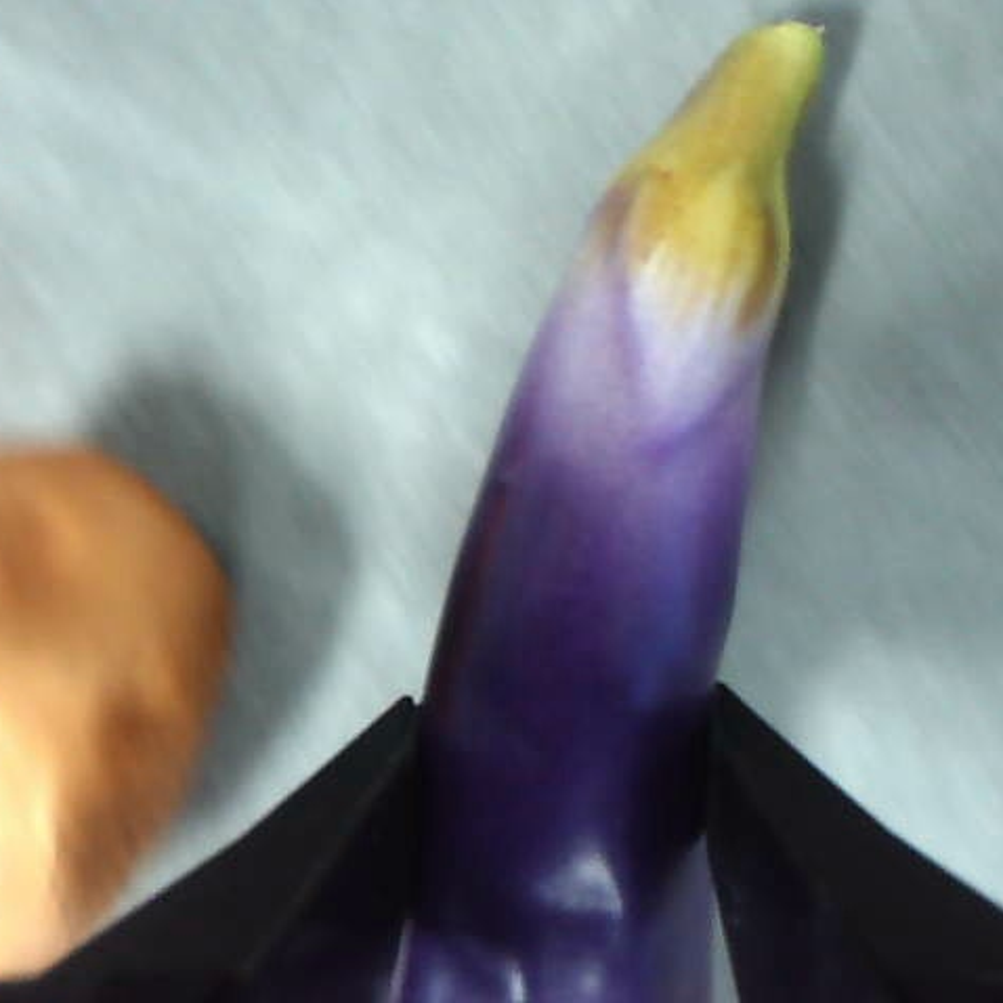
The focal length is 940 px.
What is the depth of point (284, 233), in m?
0.142
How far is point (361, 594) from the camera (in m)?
0.154
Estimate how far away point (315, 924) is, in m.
0.077
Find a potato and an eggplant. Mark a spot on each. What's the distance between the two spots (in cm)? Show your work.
Potato: pixel (51, 609), depth ≈ 12.0 cm
Eggplant: pixel (565, 882), depth ≈ 9.4 cm
Offset in the image plane ≈ 6.9 cm
Depth offset = 12.0 - 9.4 = 2.6 cm
Distance = sqrt(offset in the image plane^2 + depth offset^2) = sqrt(6.9^2 + 2.6^2) = 7.4 cm
